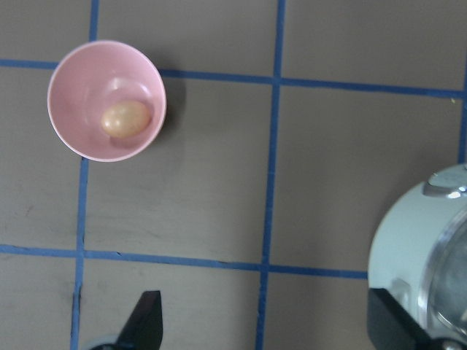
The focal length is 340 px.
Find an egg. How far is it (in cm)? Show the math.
Pixel: (125, 118)
Edges: (103, 130), (146, 108)
Size in the image = √((146 − 103)² + (130 − 108)²) = 48 px
Physical size ≈ 5.8 cm
Distance from the camera = focal length × physical size / size in the image = 340 × 5.8 / 48 = 41.1 cm
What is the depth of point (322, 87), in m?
0.43
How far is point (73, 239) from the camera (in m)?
0.44
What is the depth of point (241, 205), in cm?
43.9
